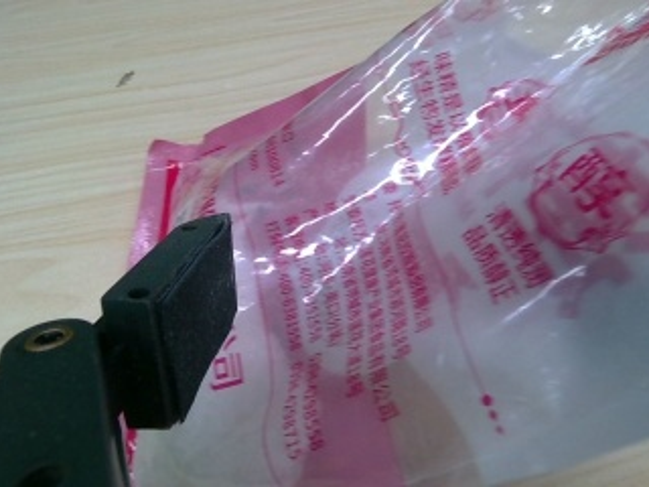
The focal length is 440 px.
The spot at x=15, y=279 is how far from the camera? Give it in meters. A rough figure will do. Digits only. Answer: 0.18
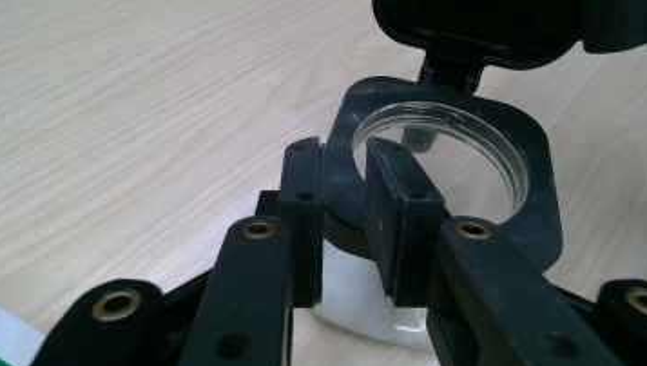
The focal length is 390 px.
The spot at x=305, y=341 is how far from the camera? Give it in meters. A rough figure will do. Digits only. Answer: 0.17
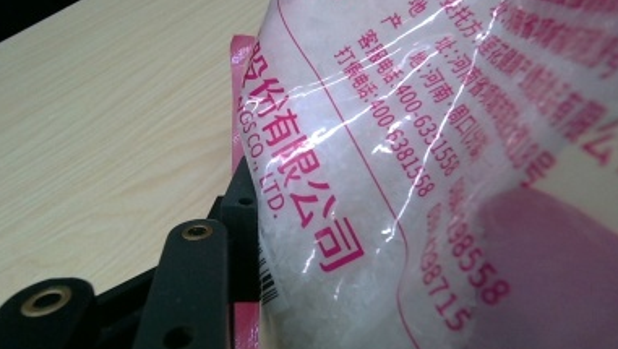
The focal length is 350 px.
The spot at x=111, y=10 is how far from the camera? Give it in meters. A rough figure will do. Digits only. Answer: 0.37
